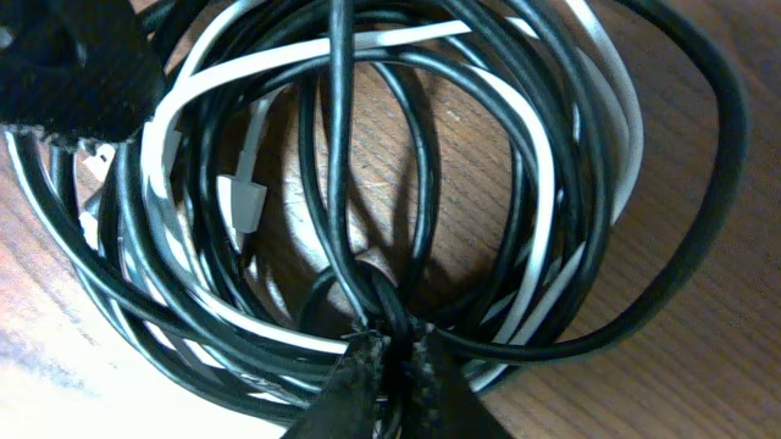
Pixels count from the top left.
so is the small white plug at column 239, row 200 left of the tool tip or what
Yes.
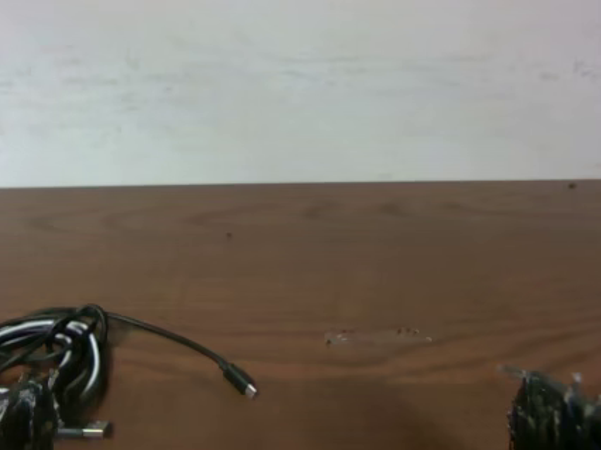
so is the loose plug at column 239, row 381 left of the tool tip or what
Yes.
